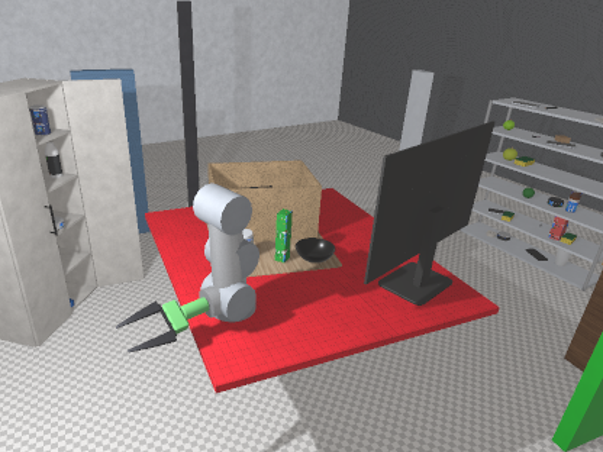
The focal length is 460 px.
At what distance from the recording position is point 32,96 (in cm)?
200.9

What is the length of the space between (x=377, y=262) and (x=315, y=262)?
14.00 inches

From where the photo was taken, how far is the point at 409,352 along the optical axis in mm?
2163

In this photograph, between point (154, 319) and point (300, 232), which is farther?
point (154, 319)

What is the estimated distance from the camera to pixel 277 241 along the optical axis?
5.245 ft

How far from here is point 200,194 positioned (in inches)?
46.61

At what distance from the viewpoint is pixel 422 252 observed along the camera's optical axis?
4.861 feet

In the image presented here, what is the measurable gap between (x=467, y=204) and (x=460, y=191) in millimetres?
109

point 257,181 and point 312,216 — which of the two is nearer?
point 312,216

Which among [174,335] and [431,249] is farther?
[431,249]

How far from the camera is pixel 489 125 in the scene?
152.3cm

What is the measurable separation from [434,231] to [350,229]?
0.504 meters

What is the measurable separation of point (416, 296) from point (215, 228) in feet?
2.295

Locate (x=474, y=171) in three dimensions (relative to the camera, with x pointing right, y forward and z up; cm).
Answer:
(57.2, 157.6, 17.9)

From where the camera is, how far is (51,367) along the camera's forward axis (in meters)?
1.894

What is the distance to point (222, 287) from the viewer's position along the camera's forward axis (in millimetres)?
1224

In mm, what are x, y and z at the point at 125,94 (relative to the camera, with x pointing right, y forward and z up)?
(-1030, 2622, 765)
